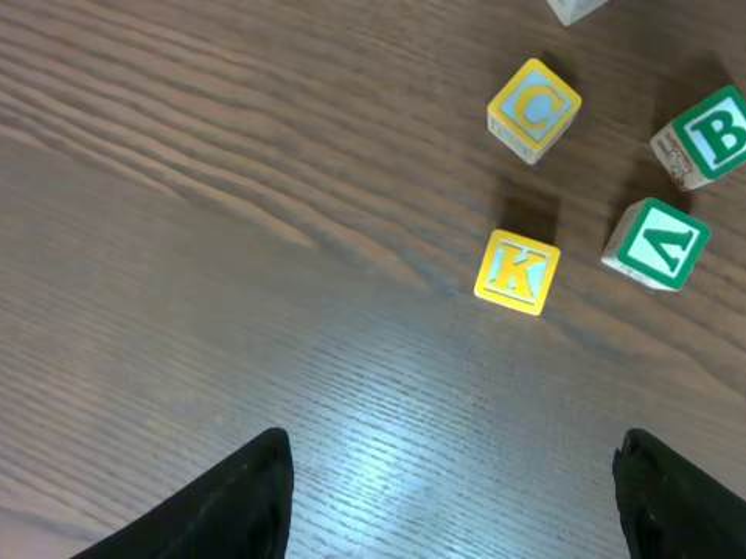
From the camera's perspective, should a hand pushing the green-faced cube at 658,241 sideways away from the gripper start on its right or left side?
left

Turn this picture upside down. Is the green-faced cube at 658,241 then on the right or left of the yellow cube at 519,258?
left

